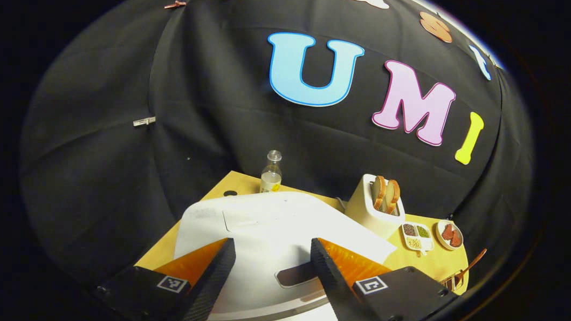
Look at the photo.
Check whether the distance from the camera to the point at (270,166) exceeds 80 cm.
Nope.
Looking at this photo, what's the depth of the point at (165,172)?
From the lens, the point at (165,172) is about 72.7 cm away.
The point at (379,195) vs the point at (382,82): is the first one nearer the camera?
Yep.
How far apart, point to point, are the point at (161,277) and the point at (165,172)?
The segment joining the point at (161,277) and the point at (165,172) has a length of 86.0 cm.
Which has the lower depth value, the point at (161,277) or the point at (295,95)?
In this photo, of the point at (161,277) and the point at (295,95), the one closer to the camera is the point at (161,277).
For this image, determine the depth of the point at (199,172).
Seen from the camera, the point at (199,172) lies at a depth of 78.8 cm.
